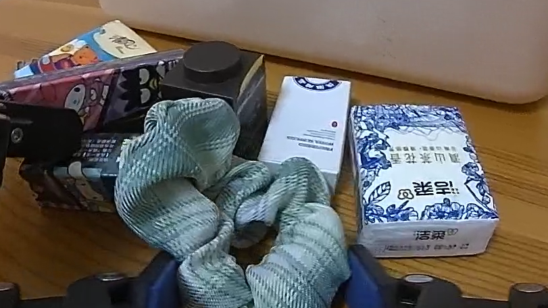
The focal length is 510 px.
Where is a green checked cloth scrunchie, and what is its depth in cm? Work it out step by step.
Location: (192, 200)
Edges: (120, 158), (330, 305)
Apparent size = sqrt((330 - 120)**2 + (305 - 158)**2) = 256 px
Physical size ~ 6.9 cm
Depth = focal length * physical size / apparent size = 510 * 6.9 / 256 = 13.7 cm
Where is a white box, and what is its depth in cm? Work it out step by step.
Location: (309, 121)
Edges: (271, 116), (344, 139)
Apparent size = sqrt((344 - 271)**2 + (139 - 116)**2) = 77 px
Physical size ~ 3.3 cm
Depth = focal length * physical size / apparent size = 510 * 3.3 / 77 = 21.9 cm
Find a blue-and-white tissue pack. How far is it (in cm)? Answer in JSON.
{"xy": [425, 200], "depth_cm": 16.5}
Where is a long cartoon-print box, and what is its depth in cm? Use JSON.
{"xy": [109, 96], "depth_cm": 18.8}
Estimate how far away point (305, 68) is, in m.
0.268
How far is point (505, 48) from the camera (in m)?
0.209
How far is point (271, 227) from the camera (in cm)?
14.9
